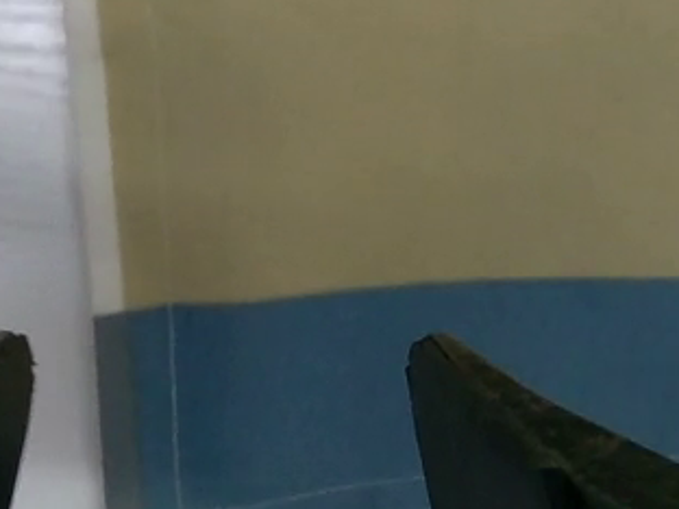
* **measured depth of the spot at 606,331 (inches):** 10.1
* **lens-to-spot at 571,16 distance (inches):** 9.2
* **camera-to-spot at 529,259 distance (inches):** 9.7
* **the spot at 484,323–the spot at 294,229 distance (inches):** 2.4
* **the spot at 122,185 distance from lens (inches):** 8.7
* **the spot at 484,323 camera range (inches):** 9.8
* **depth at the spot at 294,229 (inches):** 9.2
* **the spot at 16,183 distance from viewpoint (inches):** 8.5
